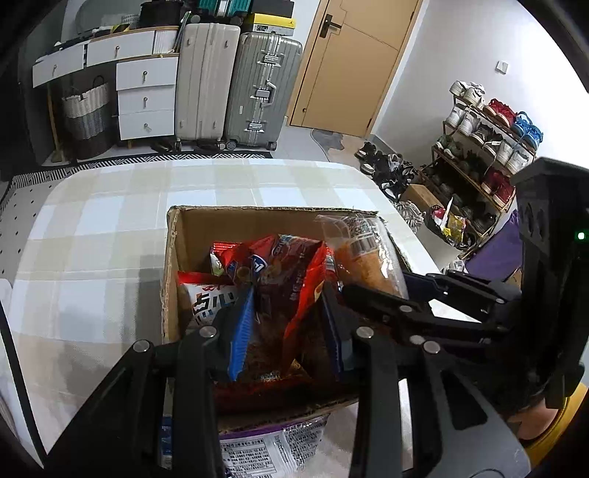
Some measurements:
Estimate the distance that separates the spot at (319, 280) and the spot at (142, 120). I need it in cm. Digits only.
152.1

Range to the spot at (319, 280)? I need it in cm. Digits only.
10.6

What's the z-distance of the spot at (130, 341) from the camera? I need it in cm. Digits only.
16.8

